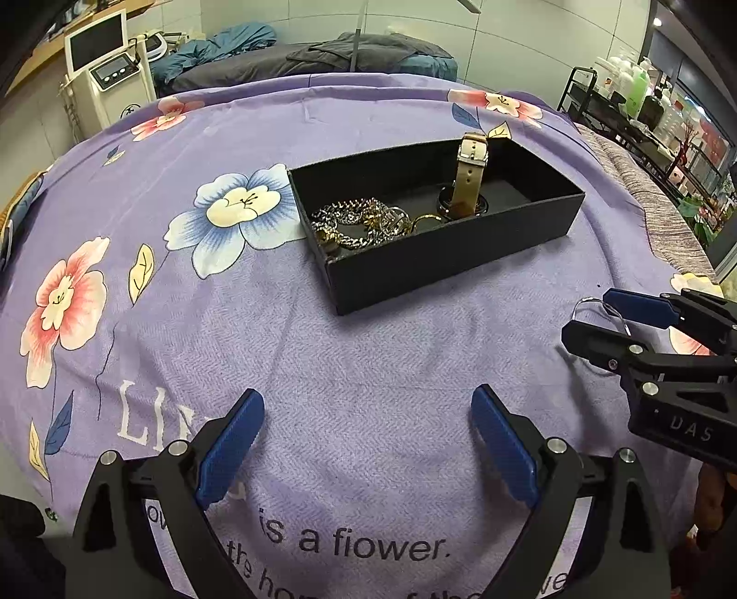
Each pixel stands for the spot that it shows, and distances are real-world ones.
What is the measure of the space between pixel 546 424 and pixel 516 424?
0.166 feet

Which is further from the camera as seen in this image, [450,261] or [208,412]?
[450,261]

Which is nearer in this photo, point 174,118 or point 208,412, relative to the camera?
point 208,412

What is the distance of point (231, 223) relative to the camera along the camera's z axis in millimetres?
191

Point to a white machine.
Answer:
[108,69]

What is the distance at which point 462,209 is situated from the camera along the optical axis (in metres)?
0.17

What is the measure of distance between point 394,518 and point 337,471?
0.03 m

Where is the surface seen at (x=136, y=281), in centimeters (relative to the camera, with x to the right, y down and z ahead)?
(-17.5, -2.2, 16.0)

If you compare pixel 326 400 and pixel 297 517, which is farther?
pixel 326 400

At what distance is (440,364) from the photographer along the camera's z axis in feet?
0.43

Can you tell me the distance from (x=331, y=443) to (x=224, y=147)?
1.104 feet

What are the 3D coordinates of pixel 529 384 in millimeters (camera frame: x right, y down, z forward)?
(82, 37, 123)

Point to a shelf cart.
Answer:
(608, 115)

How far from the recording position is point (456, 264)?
0.500ft

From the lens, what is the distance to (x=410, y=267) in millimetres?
138

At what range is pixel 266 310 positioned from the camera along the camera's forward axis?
0.15 m

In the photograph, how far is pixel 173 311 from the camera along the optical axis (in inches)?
5.77

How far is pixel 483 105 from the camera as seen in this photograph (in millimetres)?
321

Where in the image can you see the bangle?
(587, 304)

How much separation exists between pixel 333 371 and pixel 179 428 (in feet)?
0.28
